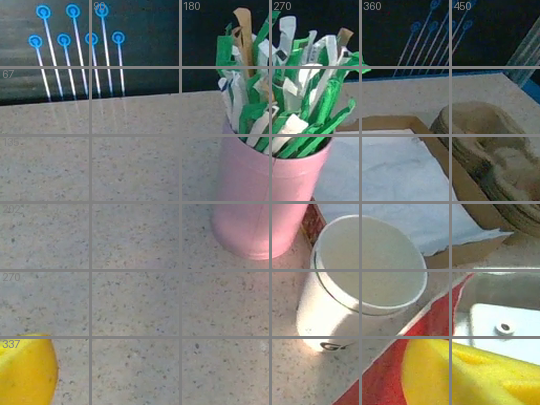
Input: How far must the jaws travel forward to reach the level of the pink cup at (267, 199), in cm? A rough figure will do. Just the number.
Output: 28
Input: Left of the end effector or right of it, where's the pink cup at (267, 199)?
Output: right
